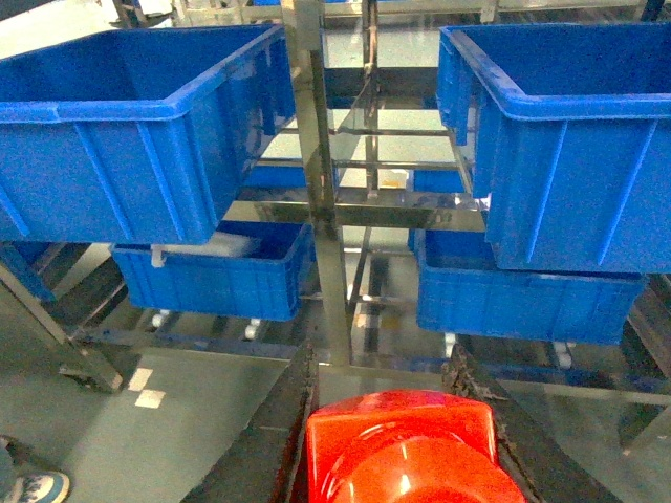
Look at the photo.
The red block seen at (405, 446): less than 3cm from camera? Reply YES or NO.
NO
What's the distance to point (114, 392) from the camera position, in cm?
Depth: 115.0cm.
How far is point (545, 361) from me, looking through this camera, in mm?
The camera is 1123mm from point (545, 361).
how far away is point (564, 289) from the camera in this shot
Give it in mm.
About 819mm.
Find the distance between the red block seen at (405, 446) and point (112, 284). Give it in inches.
About 48.2in.
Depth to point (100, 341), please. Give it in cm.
Point (100, 341) sits about 95.9cm away.
